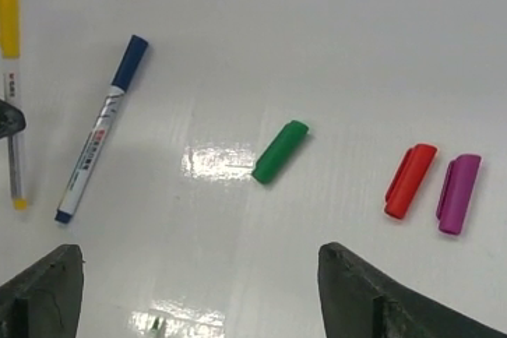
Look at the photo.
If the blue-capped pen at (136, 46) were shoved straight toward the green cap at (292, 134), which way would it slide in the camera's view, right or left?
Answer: Right.
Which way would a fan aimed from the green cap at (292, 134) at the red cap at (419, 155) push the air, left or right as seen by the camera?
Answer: Right.
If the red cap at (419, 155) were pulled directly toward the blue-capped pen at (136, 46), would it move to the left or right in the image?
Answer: Left.
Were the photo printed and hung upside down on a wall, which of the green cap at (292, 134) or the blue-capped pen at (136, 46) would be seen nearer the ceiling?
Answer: The green cap.
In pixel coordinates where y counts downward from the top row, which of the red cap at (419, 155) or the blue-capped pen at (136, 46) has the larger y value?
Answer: The red cap.
